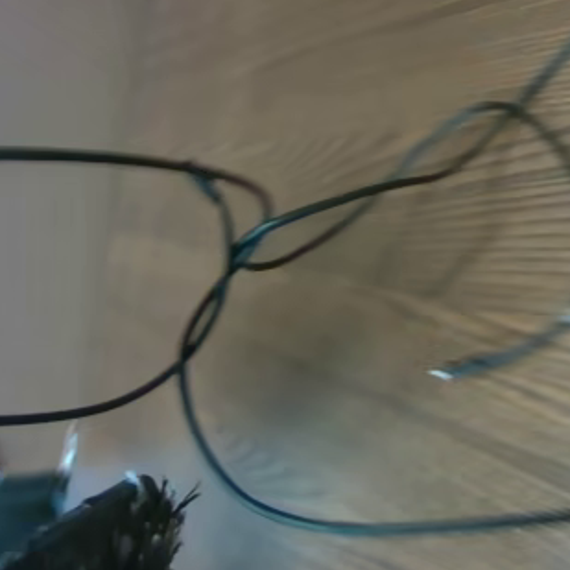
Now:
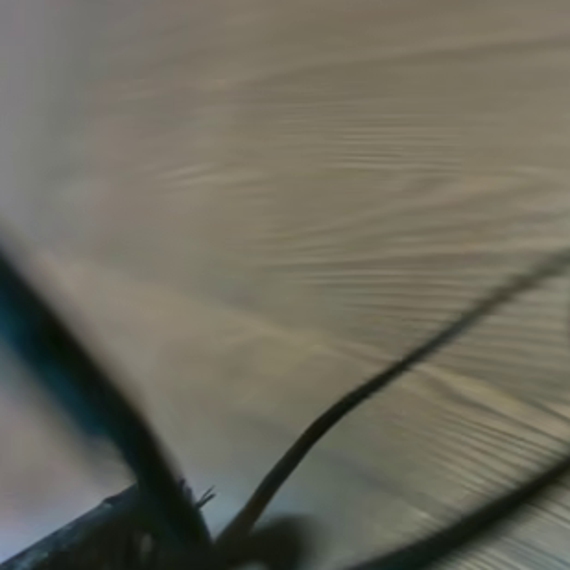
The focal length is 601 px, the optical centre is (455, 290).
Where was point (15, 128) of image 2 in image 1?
[85, 131]
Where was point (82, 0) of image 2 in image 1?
[128, 13]
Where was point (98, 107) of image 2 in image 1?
[148, 106]
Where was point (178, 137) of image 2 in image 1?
[206, 123]
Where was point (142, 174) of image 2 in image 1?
[183, 159]
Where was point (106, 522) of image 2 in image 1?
on the gripper
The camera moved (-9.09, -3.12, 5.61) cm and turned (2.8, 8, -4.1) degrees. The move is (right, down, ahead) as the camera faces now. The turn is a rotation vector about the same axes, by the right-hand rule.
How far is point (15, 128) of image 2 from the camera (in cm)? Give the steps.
Same point in image 1: (85, 131)
Lens distortion: too large to triangulate
Estimated depth ≈ 75.2 cm
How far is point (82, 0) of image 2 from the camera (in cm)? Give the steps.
Same point in image 1: (128, 13)
Lens distortion: too large to triangulate
Estimated depth ≈ 78.6 cm
